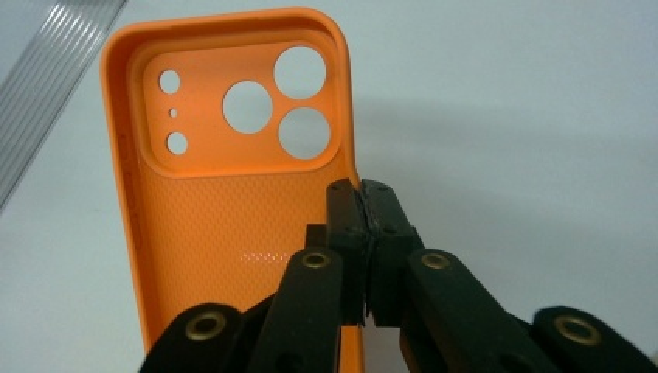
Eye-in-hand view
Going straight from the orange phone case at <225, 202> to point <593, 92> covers 0.191 metres.
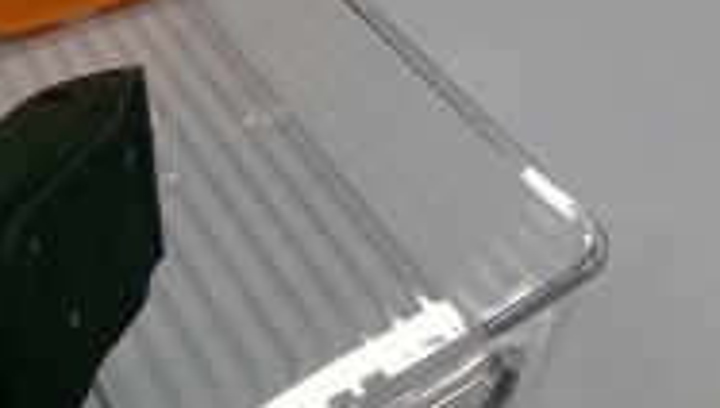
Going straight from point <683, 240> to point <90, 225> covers 0.219 metres.
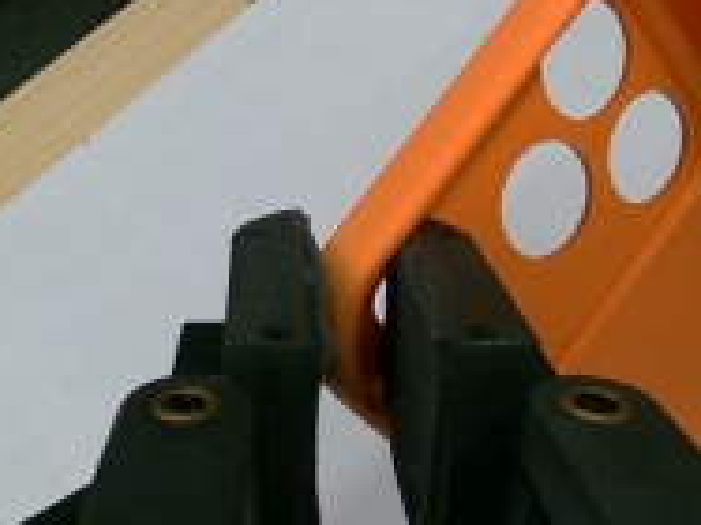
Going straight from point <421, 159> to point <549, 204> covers 0.229 metres.
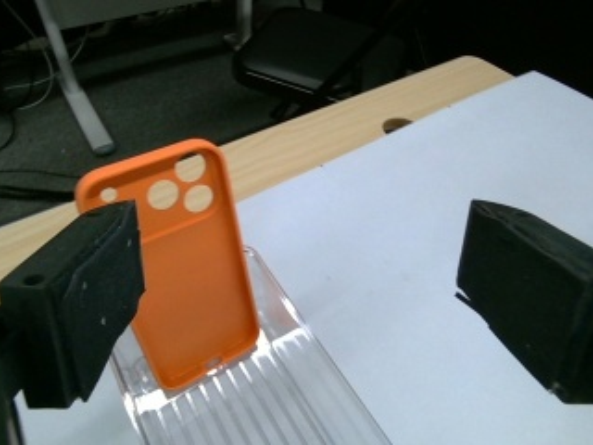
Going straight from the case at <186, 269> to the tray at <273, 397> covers 0.106 metres.
